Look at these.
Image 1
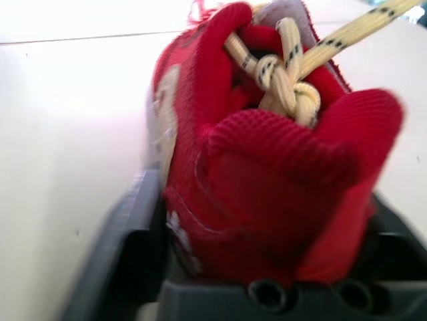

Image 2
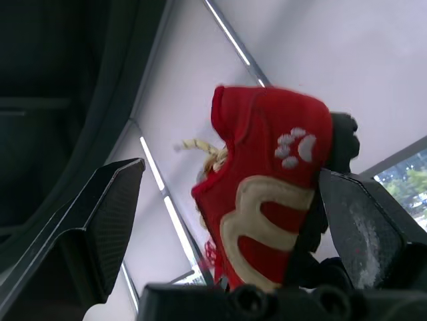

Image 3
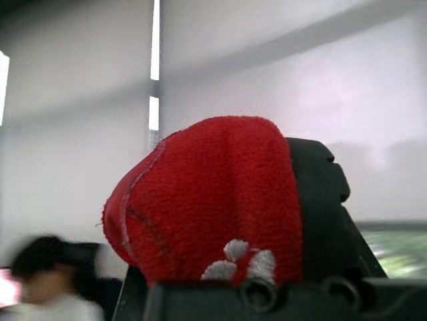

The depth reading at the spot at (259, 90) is 0.93 metres.
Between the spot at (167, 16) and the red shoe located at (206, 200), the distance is 1.27 metres.
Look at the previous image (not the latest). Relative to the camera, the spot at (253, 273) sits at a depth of 0.12 metres.
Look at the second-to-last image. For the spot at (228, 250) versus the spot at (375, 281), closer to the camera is the spot at (375, 281).
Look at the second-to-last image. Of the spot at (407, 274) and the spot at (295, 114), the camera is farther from the spot at (295, 114).
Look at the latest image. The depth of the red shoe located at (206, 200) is 0.07 metres.
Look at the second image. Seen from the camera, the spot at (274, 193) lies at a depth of 0.11 metres.
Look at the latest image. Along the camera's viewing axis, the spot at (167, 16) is 1.15 metres out.
